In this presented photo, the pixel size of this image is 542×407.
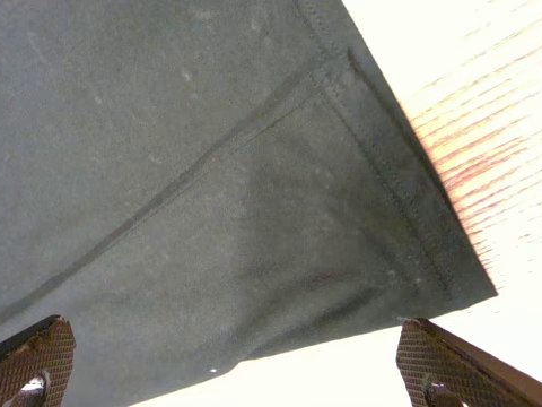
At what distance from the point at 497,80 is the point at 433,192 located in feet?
0.174

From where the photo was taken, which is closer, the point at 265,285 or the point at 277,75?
the point at 277,75

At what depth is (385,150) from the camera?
0.588 ft

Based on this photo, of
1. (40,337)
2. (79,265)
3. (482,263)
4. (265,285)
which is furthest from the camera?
(79,265)

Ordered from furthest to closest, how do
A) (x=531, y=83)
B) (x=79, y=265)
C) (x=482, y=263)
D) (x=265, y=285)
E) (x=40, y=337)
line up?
(x=79, y=265) → (x=265, y=285) → (x=482, y=263) → (x=531, y=83) → (x=40, y=337)

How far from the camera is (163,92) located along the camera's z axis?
19.7 cm

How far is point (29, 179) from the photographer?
23.6 cm

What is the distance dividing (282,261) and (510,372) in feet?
0.474

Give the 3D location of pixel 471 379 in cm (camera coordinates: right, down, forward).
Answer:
(3.7, 3.3, 7.1)

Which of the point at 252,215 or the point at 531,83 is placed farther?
the point at 252,215

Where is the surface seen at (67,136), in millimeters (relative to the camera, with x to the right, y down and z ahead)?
(-129, -43, 219)

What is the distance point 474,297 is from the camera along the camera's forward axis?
0.189 meters

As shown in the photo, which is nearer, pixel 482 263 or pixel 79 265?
pixel 482 263

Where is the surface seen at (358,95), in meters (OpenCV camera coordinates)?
(0.040, -0.050, 0.175)

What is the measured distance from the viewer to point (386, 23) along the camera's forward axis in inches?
6.48

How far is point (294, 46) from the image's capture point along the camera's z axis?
0.176 meters

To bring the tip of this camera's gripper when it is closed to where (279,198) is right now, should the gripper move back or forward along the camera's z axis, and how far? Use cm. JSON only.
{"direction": "forward", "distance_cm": 10.4}

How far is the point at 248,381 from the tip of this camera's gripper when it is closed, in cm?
16.6

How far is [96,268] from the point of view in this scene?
9.58 inches

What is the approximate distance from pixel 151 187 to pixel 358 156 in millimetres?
119

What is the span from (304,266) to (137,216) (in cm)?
10.7

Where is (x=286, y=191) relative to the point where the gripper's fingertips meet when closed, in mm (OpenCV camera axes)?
(17, -41, 102)

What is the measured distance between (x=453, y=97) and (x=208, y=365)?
21.1cm

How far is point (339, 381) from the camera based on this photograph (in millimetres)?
221

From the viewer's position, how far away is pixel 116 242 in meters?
0.233

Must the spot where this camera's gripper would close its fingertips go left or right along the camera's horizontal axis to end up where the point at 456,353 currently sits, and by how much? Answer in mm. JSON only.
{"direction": "right", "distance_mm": 46}

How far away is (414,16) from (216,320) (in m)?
0.195
